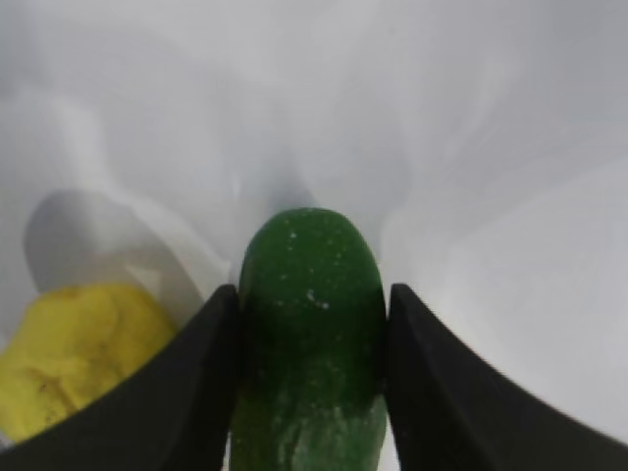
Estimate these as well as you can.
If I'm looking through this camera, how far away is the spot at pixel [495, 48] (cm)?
12.7

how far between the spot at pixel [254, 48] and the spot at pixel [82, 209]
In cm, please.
6.8

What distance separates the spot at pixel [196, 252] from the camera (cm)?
14.3

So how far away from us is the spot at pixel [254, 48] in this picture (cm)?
12.9

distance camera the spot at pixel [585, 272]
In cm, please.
13.9

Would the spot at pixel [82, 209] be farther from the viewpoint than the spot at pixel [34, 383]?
Yes

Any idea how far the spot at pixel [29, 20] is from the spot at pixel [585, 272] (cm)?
16.9

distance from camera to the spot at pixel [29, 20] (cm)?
13.1

